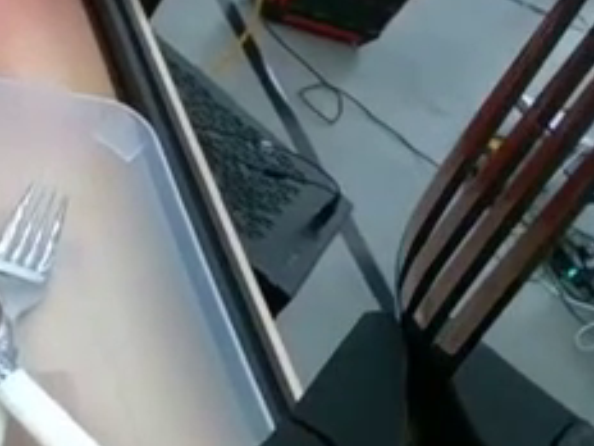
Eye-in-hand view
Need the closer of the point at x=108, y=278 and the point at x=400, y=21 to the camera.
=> The point at x=108, y=278.
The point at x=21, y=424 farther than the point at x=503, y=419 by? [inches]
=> 8.3 inches.
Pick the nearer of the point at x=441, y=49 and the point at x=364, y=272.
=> The point at x=364, y=272.
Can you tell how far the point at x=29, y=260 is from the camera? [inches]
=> 13.6 inches.
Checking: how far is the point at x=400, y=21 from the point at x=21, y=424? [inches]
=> 127.3 inches.
